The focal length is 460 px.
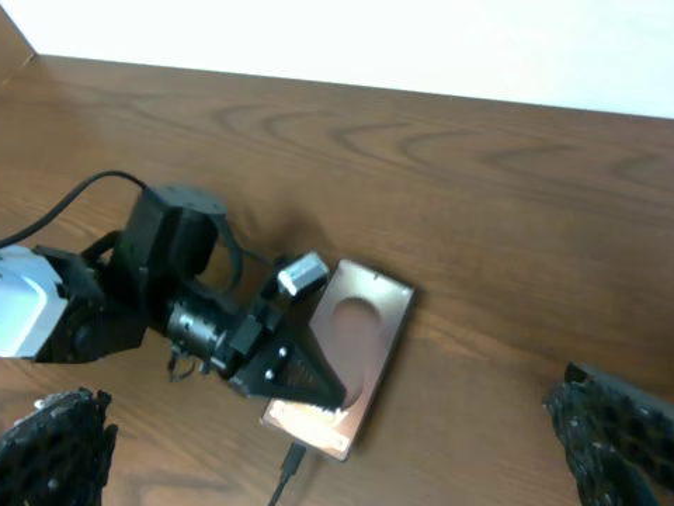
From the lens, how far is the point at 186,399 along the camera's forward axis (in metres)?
0.441

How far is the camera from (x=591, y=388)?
0.085 meters

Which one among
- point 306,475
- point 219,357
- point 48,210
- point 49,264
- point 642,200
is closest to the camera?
point 49,264

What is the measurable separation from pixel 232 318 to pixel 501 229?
30.5 centimetres

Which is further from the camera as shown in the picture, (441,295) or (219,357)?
(441,295)

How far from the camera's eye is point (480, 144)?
56.9 centimetres

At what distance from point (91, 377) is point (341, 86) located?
1.660ft

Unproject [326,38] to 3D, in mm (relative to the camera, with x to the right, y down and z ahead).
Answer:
(-15, -292, 617)

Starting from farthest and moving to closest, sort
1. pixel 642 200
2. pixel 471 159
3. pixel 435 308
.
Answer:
pixel 471 159
pixel 642 200
pixel 435 308

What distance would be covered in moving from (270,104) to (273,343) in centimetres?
43.6

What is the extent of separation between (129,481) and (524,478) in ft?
1.118

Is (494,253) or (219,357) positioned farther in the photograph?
(494,253)

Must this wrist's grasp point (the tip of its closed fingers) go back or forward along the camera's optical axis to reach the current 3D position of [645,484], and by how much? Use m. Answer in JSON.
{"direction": "back", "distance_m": 0.030}

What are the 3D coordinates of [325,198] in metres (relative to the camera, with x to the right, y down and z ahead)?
(-0.015, -0.066, 0.557)

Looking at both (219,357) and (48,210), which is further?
(48,210)

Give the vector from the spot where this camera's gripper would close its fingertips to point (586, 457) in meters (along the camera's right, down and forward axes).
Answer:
(0.047, 0.000, -0.017)

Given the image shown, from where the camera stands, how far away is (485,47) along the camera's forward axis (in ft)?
1.805

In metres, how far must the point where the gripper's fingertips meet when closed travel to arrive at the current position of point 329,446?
0.316

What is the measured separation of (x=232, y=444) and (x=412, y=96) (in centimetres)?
49.5

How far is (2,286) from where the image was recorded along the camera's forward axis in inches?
10.04

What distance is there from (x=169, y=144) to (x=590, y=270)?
0.565 metres

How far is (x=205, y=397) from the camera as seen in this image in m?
0.439

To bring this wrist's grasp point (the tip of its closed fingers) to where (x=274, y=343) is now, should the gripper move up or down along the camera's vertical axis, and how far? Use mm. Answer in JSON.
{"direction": "down", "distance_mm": 36}

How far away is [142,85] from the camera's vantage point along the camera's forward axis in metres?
0.760

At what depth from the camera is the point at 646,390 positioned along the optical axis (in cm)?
38.9

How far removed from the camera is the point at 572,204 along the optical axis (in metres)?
0.502

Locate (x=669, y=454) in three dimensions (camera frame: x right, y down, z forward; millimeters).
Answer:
(48, 29, 67)
